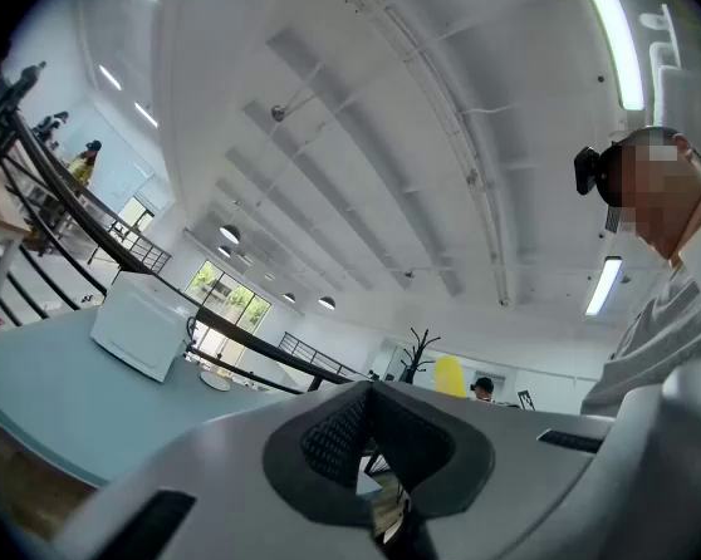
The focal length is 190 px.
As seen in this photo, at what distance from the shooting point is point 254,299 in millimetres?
7275

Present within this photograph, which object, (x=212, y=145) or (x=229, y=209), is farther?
(x=229, y=209)

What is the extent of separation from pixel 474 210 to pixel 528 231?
832 millimetres

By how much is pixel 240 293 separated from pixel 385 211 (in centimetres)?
653.9

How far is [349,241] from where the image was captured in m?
4.71

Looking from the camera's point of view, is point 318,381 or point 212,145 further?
point 212,145

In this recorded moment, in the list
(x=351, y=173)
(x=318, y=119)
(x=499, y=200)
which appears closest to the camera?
(x=499, y=200)

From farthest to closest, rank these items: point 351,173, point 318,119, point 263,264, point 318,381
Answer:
point 263,264 > point 351,173 > point 318,119 > point 318,381

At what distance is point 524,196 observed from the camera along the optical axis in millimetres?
1660

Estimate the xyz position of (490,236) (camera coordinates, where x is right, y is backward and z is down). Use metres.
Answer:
(1.974, -2.269, -0.643)

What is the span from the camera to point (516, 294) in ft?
9.19

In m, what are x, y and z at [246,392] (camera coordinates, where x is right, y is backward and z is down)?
(-0.571, -0.874, 0.598)

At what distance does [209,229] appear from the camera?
611.4cm

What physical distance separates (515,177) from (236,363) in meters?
9.11

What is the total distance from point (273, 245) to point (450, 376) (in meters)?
6.76

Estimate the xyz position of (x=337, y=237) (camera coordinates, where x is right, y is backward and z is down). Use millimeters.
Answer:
(-344, -4847, -1084)

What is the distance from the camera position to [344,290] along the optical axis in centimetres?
698.6

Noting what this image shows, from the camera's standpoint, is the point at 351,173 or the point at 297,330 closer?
the point at 351,173

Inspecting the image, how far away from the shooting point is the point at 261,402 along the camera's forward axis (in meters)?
0.85

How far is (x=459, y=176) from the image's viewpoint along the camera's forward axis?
2.07m

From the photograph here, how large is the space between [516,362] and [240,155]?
7.30m

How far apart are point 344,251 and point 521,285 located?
13.897 feet

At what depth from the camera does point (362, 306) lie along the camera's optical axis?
6091 mm
